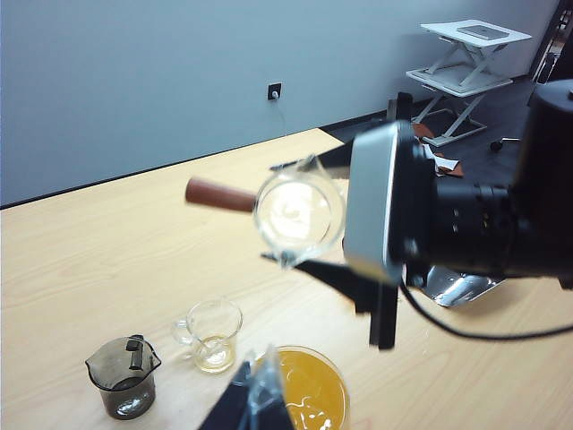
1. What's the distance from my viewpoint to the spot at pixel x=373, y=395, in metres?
It's roughly 0.460 m from the lens.
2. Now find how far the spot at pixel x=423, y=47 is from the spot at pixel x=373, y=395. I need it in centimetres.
They're about 308.5 cm apart.
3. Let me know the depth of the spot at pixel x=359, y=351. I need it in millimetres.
Around 505 mm.
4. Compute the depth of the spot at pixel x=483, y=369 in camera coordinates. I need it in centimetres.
The spot at pixel x=483, y=369 sits about 50.3 cm away.
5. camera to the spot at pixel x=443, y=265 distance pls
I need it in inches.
10.1 in, roughly.
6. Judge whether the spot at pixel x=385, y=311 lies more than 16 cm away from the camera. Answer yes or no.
Yes
